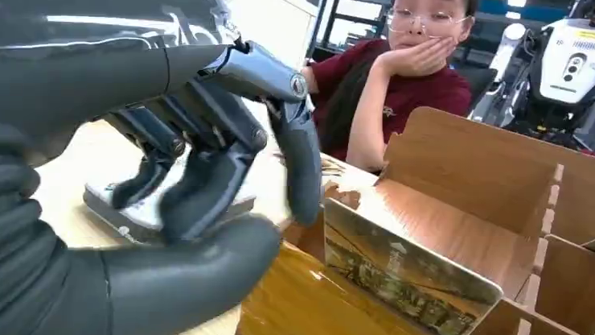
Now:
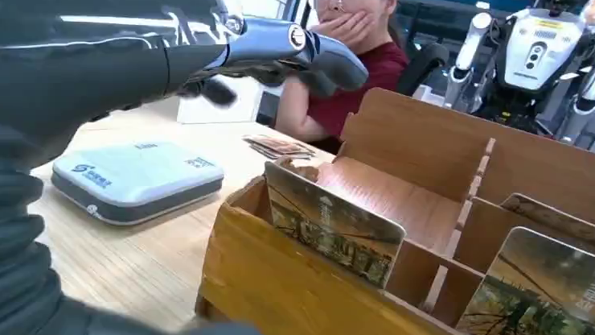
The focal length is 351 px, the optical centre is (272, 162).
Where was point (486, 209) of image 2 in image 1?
[564, 249]
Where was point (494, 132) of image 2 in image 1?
[560, 157]
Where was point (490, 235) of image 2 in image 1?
[570, 279]
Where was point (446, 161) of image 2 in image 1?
[504, 188]
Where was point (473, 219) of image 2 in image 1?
[548, 260]
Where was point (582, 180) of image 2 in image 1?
out of view
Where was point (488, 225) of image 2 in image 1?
[567, 267]
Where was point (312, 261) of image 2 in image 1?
[371, 308]
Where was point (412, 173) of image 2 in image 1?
[463, 199]
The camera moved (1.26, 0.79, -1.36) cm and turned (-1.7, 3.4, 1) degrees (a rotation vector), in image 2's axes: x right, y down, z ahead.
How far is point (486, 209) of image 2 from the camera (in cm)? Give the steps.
Match in image 1: (564, 249)
Lens distortion: small
Without the rotation = (564, 249) rotated by (1.7, -3.4, -1) degrees = (530, 230)
Disparity in x = 530 - 486 = 44 px
Pixels from centre = 530 - 272 = 258 px
Depth = (focal length * move right - pixels from centre * move ahead) / disparity = (351 * 1.26 - 258 * (-1.36)) / 44 = (442.26 - (-350.88)) / 44 = 793.14 / 44 = 18.0 cm
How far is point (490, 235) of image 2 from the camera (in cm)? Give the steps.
Match in image 1: (570, 279)
Lens distortion: small
Without the rotation = (570, 279) rotated by (1.7, -3.4, -1) degrees = (535, 258)
Disparity in x = 535 - 490 = 45 px
Pixels from centre = 535 - 272 = 263 px
Depth = (focal length * move right - pixels from centre * move ahead) / disparity = (351 * 1.26 - 263 * (-1.36)) / 45 = (442.26 - (-357.68)) / 45 = 799.94 / 45 = 17.8 cm
